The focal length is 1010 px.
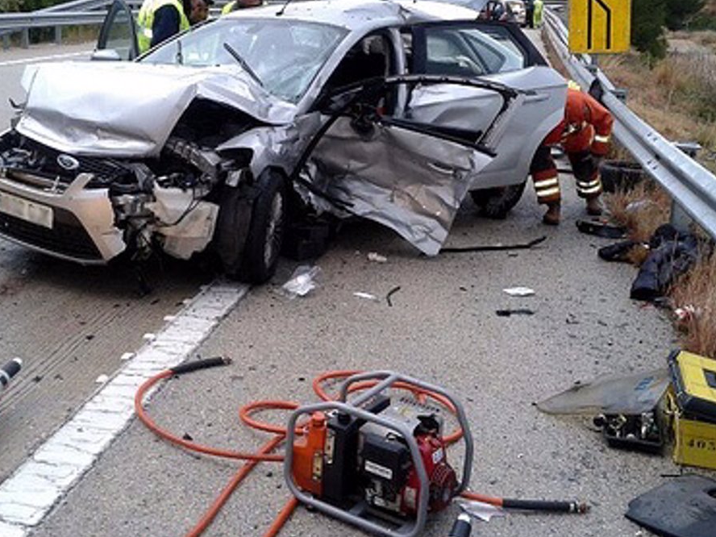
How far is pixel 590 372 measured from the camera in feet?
15.9

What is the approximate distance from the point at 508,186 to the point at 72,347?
396 cm

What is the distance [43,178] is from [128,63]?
150cm

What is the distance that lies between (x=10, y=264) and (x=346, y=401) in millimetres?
2999

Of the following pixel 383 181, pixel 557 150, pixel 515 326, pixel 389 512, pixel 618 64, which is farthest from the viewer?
pixel 618 64

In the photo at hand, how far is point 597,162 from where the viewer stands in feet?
26.2

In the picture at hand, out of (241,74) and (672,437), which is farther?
(241,74)

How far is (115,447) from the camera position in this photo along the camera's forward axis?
12.5 ft

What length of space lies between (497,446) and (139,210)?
7.47ft

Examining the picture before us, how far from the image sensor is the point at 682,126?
13.6 m

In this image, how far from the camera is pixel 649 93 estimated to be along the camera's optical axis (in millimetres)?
18336

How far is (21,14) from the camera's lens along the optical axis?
64.0 feet

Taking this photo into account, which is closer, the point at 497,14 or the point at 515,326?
the point at 515,326

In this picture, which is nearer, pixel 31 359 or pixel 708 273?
pixel 31 359

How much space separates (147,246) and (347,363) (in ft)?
4.49

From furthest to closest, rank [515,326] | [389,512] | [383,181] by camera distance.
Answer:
1. [383,181]
2. [515,326]
3. [389,512]

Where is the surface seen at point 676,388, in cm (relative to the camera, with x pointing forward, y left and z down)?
(404, -124, 47)

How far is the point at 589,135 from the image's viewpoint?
7884mm

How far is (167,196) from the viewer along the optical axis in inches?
208

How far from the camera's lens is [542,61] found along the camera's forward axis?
318 inches

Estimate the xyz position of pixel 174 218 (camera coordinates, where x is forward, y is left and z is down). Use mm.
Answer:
(5335, 972, -262)

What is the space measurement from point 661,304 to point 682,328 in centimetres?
46

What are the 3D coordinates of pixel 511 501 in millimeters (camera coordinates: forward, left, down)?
(3585, -533, 809)
